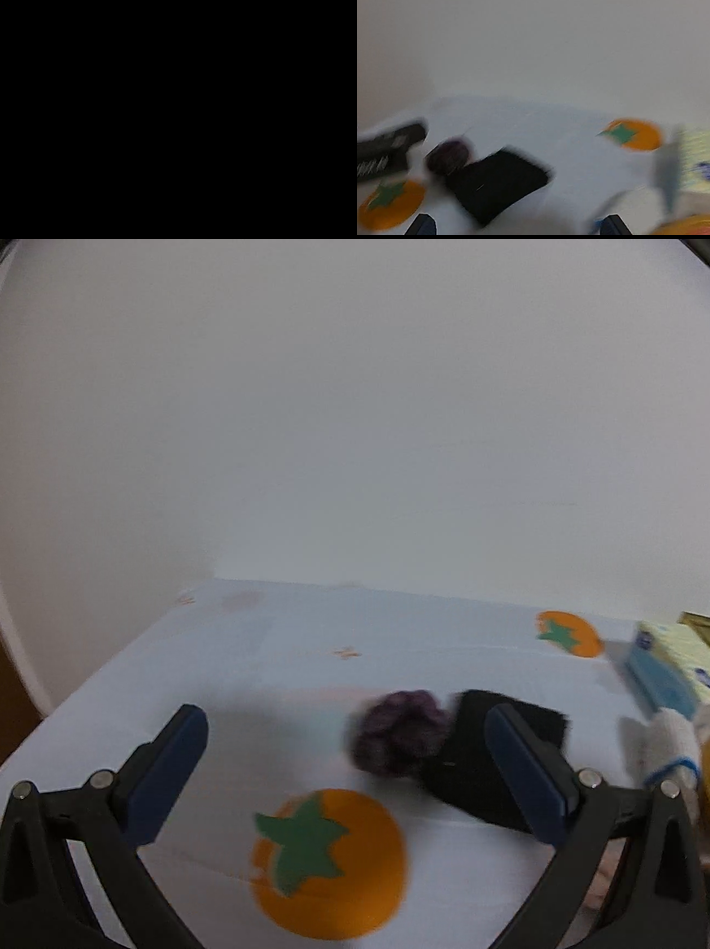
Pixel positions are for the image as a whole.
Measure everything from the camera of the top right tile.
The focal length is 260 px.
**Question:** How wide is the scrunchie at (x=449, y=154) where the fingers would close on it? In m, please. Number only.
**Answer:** 0.050

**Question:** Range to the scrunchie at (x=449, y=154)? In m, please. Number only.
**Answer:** 0.261

